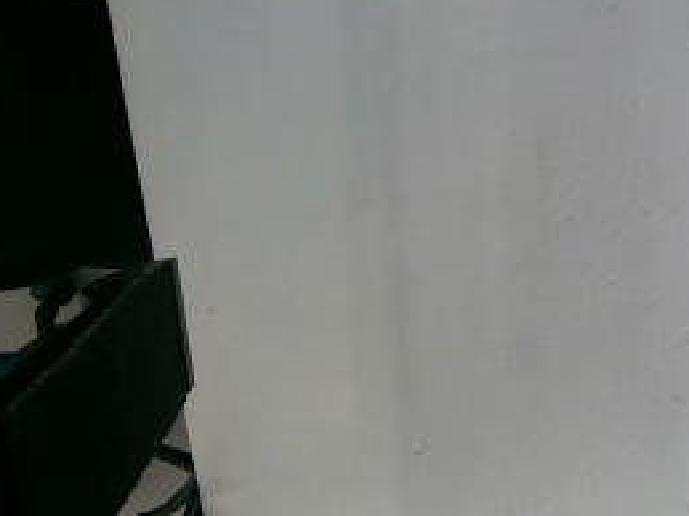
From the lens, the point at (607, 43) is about 21 centimeters away.
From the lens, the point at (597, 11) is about 21 centimeters away.
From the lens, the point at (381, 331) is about 25 centimeters away.
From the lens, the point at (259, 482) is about 27 centimeters away.
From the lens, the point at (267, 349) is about 25 centimeters away.
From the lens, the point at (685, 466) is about 26 centimeters away.
